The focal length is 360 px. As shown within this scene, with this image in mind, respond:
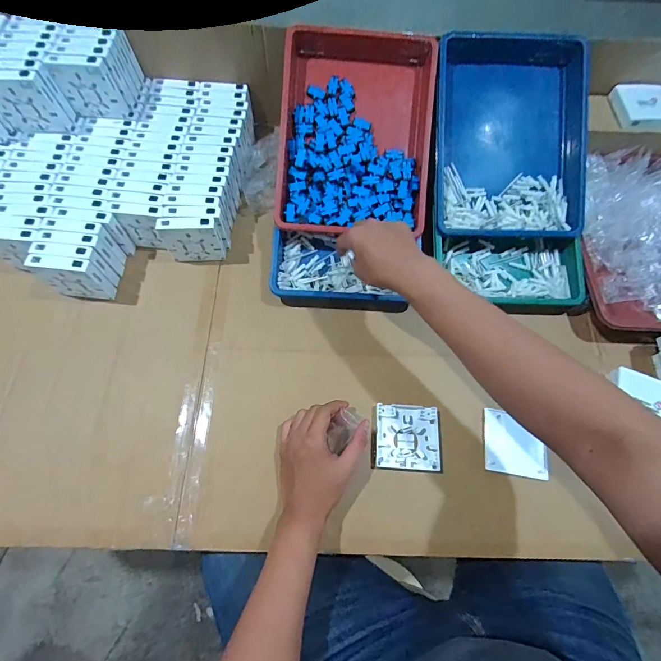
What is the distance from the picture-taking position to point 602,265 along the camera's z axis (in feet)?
2.05

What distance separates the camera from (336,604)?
42.6 centimetres

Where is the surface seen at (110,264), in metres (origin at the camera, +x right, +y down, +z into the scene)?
(-0.348, -0.104, 0.578)

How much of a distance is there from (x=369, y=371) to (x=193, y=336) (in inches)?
11.06

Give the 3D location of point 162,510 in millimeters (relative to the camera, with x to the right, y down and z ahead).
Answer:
(-220, 235, 477)

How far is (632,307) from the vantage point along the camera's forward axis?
0.61 metres

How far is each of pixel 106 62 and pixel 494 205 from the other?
25.64 inches

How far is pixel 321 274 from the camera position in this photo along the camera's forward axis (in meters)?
0.60

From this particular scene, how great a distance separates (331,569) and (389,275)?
0.38 metres

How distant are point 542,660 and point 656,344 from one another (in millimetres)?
486

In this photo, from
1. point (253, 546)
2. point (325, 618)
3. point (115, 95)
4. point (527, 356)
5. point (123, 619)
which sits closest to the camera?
point (527, 356)

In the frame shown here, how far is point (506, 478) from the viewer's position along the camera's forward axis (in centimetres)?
49.7

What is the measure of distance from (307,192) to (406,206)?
0.16m

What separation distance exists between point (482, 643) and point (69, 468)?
0.53 metres

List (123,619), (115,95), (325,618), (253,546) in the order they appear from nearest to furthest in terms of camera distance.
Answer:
1. (325,618)
2. (253,546)
3. (115,95)
4. (123,619)

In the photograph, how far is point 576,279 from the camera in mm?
589

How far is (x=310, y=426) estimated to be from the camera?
0.47m

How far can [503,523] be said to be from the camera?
478mm

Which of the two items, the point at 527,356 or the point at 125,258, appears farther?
the point at 125,258

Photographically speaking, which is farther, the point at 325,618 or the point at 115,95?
the point at 115,95

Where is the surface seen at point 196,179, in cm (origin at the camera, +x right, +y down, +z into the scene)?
(-21.5, -24.2, 58.4)

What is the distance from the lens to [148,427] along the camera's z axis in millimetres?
524

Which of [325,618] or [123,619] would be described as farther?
[123,619]
